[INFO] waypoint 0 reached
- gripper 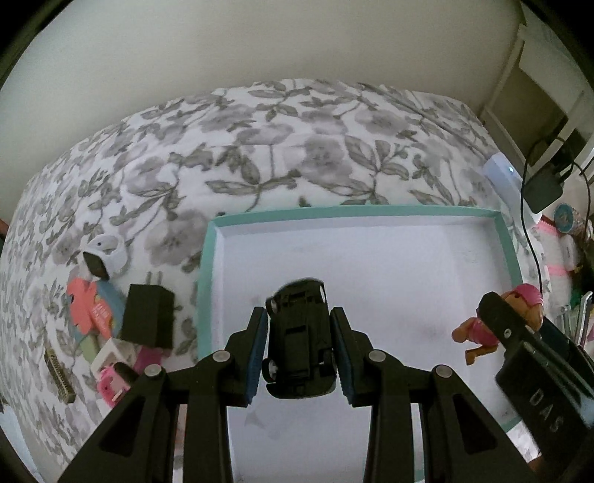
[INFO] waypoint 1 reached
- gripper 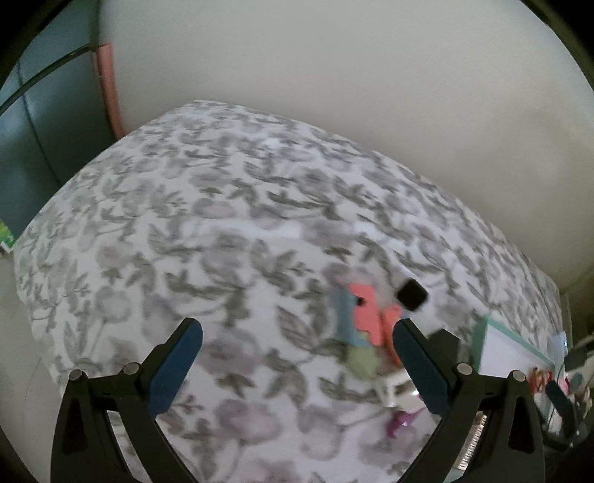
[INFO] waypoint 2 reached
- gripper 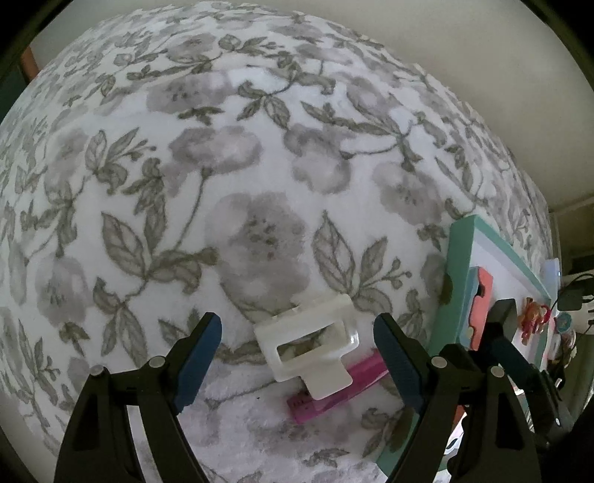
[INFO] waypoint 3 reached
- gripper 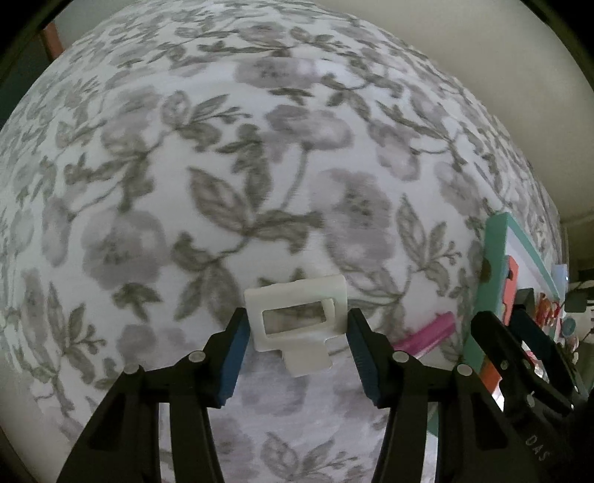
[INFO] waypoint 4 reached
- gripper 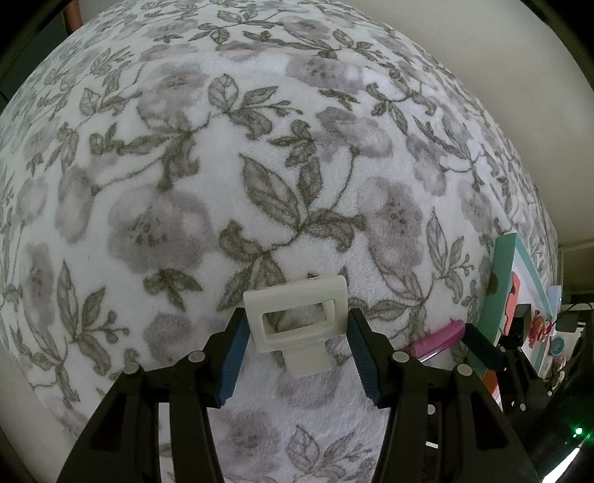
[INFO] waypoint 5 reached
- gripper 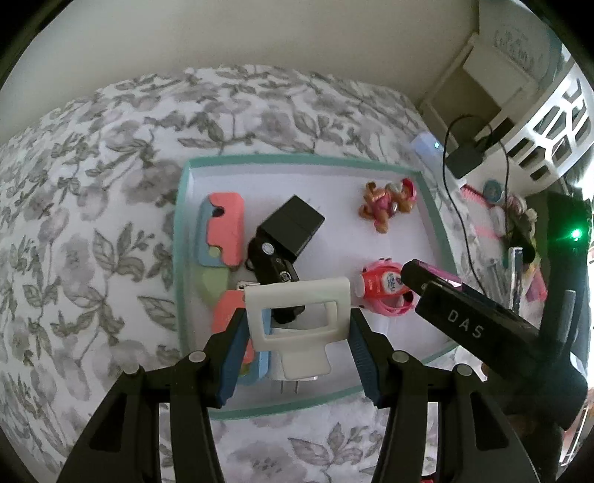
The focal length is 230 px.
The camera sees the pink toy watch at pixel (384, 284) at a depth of 188 millimetres.
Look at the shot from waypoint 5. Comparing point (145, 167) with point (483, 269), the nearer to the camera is point (145, 167).
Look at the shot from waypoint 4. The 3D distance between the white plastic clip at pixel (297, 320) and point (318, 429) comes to 87 millimetres.
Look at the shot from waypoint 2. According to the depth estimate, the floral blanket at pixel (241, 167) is 144 millimetres from the camera.
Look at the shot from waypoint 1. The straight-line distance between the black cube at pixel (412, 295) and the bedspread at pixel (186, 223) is 302 millimetres.
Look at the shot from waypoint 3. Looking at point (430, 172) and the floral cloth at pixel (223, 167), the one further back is point (430, 172).
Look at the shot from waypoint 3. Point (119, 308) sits 113 millimetres from the camera.
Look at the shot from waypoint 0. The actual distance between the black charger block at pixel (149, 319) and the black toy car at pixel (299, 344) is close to 126 millimetres.
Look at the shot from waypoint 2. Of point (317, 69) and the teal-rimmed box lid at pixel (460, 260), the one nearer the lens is the teal-rimmed box lid at pixel (460, 260).
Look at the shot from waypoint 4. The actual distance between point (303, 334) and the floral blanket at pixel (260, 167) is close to 105 millimetres.
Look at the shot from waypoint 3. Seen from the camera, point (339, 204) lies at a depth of 151 millimetres.
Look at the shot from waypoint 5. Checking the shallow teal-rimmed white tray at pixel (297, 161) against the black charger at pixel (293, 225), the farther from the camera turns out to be the shallow teal-rimmed white tray.
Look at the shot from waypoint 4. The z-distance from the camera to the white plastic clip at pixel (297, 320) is 134 millimetres.
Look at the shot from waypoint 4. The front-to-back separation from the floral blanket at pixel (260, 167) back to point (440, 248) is 29 millimetres.
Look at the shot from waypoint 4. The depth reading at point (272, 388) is 126 millimetres.
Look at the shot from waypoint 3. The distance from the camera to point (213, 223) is 133 millimetres.
